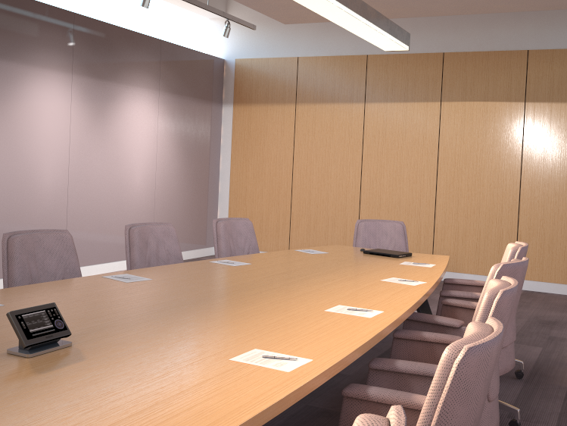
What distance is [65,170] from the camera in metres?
7.72

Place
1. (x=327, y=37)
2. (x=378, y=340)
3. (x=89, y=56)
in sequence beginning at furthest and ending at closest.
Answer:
(x=327, y=37) → (x=89, y=56) → (x=378, y=340)

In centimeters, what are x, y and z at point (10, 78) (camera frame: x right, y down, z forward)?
(-279, -138, 696)

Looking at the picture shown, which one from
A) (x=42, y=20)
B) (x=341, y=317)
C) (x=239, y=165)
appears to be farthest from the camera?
(x=239, y=165)

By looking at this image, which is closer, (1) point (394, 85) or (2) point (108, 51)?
(2) point (108, 51)

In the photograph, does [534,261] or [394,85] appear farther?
[394,85]

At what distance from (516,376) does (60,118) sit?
5.51 metres

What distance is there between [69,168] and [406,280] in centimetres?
498

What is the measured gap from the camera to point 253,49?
10.2 m

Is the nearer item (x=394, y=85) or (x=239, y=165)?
(x=394, y=85)

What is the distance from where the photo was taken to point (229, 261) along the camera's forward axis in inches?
180

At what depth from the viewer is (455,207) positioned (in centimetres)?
880

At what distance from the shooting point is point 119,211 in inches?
337

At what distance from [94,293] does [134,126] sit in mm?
5686

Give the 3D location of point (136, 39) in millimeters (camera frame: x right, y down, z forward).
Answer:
(-1868, -2206, 8589)

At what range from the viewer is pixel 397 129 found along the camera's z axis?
9.13 m

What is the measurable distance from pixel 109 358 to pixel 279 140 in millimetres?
7931

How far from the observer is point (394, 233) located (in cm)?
627

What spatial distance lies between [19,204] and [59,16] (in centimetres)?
211

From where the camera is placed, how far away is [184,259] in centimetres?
987

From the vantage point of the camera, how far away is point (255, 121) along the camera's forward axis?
10.2 meters

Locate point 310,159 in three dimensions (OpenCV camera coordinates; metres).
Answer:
(0.40, -0.78, 9.77)

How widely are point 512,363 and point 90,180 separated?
18.8 feet
